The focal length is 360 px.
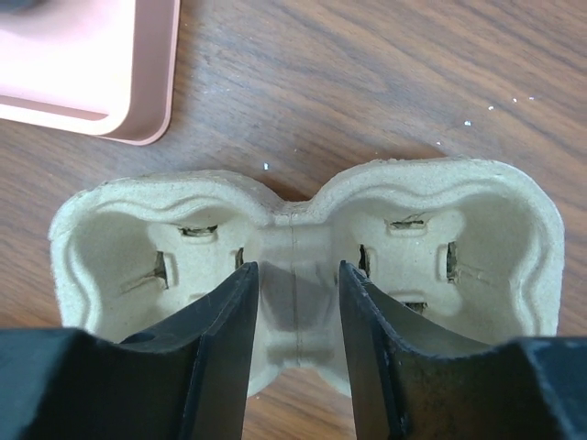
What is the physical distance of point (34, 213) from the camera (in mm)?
233

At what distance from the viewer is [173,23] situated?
198 mm

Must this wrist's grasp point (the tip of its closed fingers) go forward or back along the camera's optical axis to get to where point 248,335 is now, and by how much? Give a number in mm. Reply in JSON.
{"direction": "back", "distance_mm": 34}

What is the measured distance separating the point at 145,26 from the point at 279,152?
3.62 inches

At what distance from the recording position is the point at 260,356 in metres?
0.15

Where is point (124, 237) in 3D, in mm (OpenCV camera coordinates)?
(-83, 6, 168)

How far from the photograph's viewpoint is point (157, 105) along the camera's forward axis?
0.655ft

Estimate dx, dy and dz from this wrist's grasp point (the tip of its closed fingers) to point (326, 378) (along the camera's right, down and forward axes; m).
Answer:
(0.013, 0.047, 0.005)

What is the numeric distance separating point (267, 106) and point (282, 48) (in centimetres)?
3.3

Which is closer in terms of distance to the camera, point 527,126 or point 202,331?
point 202,331

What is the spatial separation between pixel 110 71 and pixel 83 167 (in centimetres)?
6.5

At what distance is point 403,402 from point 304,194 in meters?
0.17

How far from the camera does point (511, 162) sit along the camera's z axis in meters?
0.20

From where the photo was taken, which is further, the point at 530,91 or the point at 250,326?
the point at 530,91

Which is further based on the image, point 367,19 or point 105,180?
point 105,180

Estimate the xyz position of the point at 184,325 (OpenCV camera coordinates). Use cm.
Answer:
(-2.6, 2.3, 8.2)

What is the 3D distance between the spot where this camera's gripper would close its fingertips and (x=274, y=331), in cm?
2.8

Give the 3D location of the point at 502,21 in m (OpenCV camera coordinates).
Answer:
(0.106, -0.107, 0.187)

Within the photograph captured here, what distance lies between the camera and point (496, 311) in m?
0.15

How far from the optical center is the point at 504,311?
5.90 inches

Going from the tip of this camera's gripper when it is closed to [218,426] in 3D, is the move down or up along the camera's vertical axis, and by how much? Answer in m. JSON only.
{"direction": "down", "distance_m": 0.026}

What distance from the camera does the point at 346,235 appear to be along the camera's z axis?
163mm

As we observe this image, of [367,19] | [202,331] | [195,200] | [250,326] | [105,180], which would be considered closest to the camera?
[202,331]

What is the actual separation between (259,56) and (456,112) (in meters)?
0.11

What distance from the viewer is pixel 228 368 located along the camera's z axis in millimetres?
86

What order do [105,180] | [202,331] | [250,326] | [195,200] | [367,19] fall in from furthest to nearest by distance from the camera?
[105,180]
[367,19]
[195,200]
[250,326]
[202,331]

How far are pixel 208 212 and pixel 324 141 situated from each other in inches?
3.44
